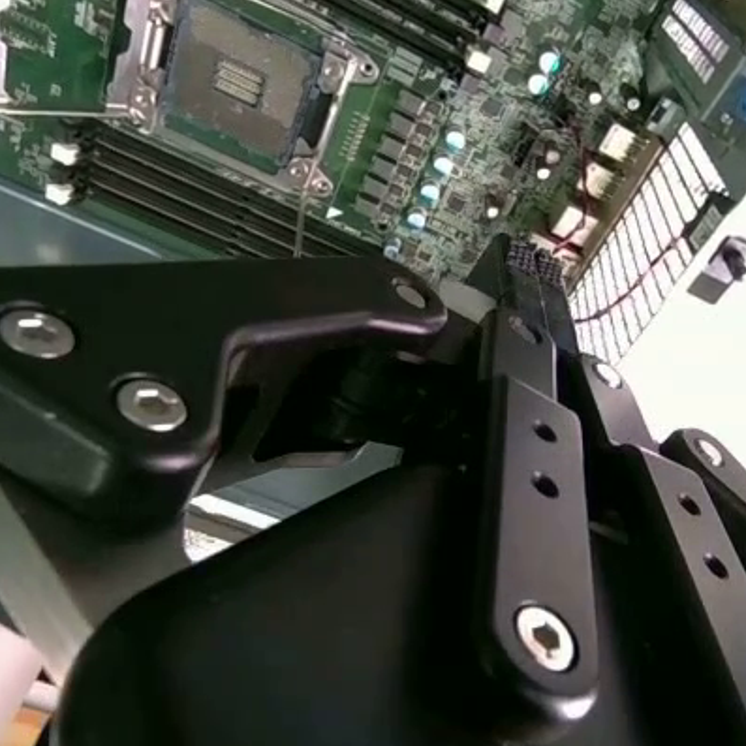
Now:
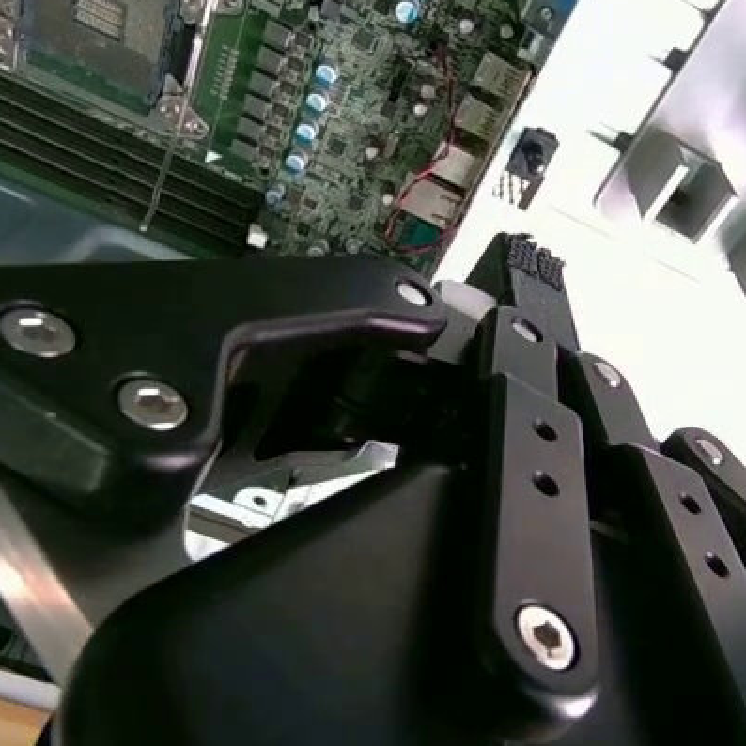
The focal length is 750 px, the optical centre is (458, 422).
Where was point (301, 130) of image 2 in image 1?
[425, 190]
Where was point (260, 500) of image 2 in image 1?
hidden
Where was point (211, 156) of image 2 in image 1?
[332, 213]
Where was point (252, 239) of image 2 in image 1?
hidden
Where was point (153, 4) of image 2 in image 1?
[292, 74]
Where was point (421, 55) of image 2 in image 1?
[547, 123]
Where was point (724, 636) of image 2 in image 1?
on the gripper
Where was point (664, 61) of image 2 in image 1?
out of view
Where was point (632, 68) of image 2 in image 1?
hidden
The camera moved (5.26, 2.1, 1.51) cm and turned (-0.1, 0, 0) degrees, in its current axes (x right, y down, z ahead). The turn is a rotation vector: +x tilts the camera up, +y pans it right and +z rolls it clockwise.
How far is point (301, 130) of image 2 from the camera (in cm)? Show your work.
In image 1: (425, 190)
Lens distortion: small
With the camera's turn undone = (425, 190) rotated by (0.1, 0, 0) degrees = (425, 189)
Parallax in x = 425 − 301 = 124 px
Pixels from centre = 425 − 458 = -33 px
Depth = (focal length × move right − pixels from centre × move ahead) / parallax = (750 × 5.26 − (-33) × 1.51) / 124 = (3945 − (-49.83)) / 124 = 3994.83 / 124 = 32.2 cm
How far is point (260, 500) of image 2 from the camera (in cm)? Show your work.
In image 1: hidden, so can't triangulate
Estimated depth ≈ 26.0 cm
